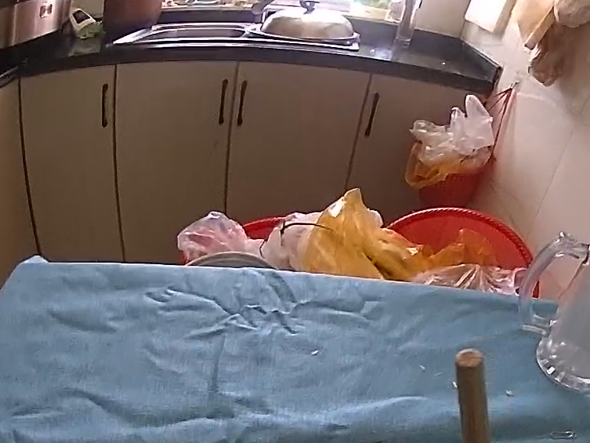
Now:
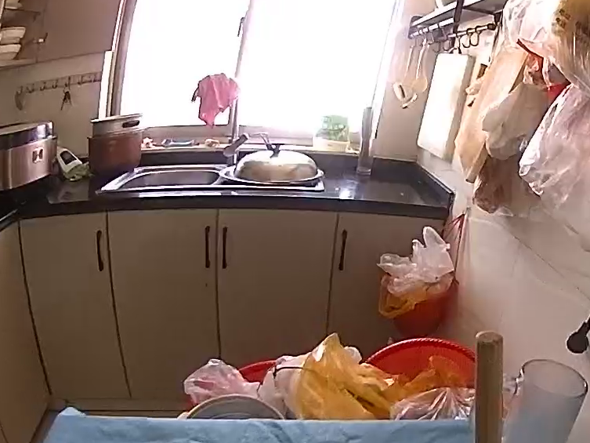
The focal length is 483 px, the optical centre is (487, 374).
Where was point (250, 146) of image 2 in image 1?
[281, 3]
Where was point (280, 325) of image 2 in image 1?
[294, 187]
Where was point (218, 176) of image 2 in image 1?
[243, 32]
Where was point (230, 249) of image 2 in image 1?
[248, 106]
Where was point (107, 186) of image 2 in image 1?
[120, 40]
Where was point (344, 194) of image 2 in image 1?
[380, 55]
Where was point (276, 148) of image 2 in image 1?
[310, 5]
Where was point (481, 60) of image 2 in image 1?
out of view
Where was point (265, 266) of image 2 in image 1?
[284, 124]
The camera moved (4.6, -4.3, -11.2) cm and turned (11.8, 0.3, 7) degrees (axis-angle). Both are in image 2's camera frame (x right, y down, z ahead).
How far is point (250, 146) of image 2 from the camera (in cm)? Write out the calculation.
Match in image 1: (281, 3)
Lens distortion: too large to triangulate
Depth by eye ≈ 136.6 cm
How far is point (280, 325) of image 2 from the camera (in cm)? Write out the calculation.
Match in image 1: (294, 187)
Lens distortion: too large to triangulate
Depth by eye ≈ 144.5 cm
